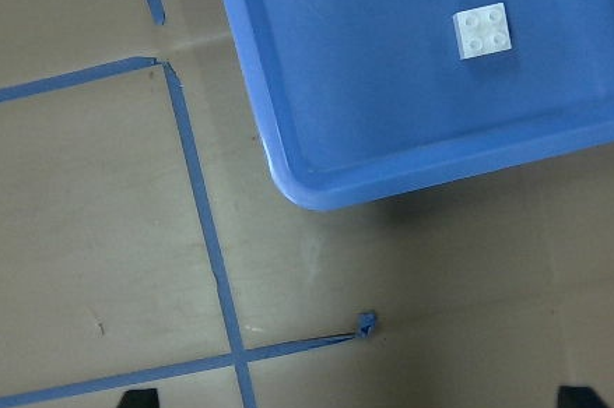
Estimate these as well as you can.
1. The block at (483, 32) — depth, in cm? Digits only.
44.7
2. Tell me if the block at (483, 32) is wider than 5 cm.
No
